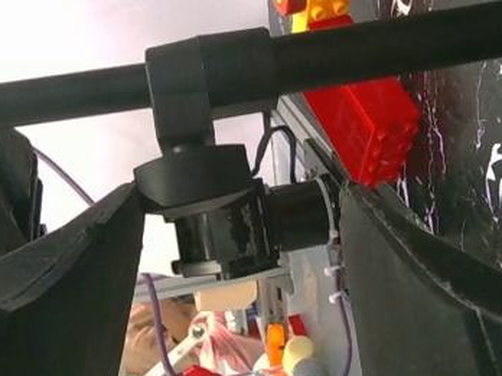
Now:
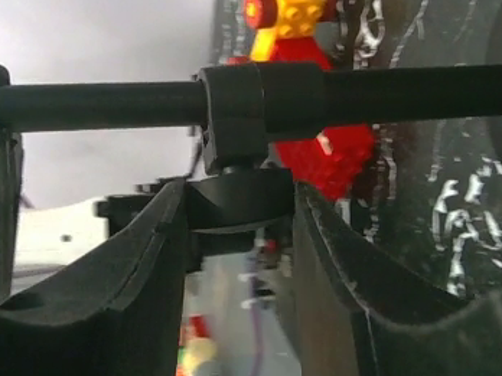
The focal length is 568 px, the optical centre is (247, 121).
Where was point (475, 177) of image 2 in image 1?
out of view
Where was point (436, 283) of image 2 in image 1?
[498, 258]
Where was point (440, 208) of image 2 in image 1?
[491, 175]
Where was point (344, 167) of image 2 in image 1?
[392, 145]
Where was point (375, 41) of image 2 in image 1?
[407, 7]
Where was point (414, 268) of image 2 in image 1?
[475, 244]
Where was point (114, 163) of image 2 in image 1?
hidden
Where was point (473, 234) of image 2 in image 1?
out of view
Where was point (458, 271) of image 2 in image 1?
out of view
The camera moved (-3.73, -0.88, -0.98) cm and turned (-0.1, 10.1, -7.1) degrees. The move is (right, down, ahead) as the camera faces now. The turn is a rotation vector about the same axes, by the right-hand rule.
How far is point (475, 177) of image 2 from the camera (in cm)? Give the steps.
In image 1: out of view, so can't triangulate
Depth ~ 26.7 cm
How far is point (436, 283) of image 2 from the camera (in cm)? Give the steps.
In image 1: (498, 258)
Lens distortion: small
With the camera's turn undone = (498, 258) rotated by (0.1, -10.1, 7.1) degrees = (369, 272)
Parallax in x = 369 - 436 = -67 px
Pixels from centre = 369 - 247 = 122 px
Depth = (focal length * move right - pixels from centre * move ahead) / parallax = (568 * (-3.73) - 122 * (-0.98)) / (-67) = (-2118.64 - (-119.56)) / (-67) = -1999.08 / (-67) = 29.8 cm
